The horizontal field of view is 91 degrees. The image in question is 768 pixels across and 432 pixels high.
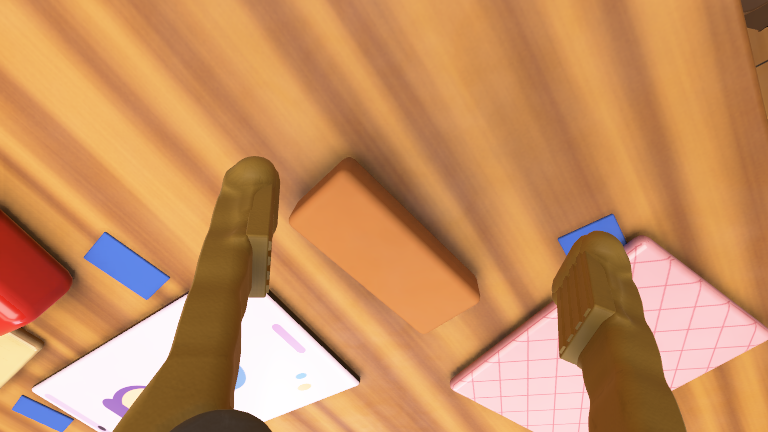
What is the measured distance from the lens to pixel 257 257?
0.098m

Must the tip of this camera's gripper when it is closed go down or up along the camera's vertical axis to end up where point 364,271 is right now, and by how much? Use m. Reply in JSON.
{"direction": "down", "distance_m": 0.029}

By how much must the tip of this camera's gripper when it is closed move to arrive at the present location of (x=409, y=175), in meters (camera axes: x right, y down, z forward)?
(0.001, -0.028, 0.088)

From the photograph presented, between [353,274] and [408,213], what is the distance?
0.050 metres

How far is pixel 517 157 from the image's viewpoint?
0.698 ft

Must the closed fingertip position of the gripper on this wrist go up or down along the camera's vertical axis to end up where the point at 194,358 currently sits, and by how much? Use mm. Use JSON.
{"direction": "down", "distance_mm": 20}

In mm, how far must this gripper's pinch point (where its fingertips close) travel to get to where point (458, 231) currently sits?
110

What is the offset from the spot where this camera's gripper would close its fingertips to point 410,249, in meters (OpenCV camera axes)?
(0.001, 0.015, 0.083)

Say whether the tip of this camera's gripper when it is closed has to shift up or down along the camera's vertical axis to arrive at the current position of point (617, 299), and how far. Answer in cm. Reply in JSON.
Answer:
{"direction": "down", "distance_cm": 1.9}

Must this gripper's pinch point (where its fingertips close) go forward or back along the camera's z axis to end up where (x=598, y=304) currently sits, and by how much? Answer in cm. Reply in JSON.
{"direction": "back", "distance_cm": 3.6}

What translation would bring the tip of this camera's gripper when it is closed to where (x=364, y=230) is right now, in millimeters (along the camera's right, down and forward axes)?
(-25, 4, 79)

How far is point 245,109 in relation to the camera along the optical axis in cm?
21.0

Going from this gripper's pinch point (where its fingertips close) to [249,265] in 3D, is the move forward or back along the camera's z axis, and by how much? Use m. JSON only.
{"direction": "back", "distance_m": 0.040}

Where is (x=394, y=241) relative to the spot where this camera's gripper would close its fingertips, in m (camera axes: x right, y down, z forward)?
(-0.008, 0.010, 0.081)

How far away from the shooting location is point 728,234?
227 millimetres

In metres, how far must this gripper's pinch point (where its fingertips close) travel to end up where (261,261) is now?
0.058

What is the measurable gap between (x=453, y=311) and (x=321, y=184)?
0.372 feet

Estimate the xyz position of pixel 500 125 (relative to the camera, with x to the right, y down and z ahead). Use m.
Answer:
(0.062, -0.048, 0.204)

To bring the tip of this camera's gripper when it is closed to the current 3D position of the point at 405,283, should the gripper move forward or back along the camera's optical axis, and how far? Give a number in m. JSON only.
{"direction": "forward", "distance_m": 0.096}

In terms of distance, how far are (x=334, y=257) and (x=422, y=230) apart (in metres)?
0.055
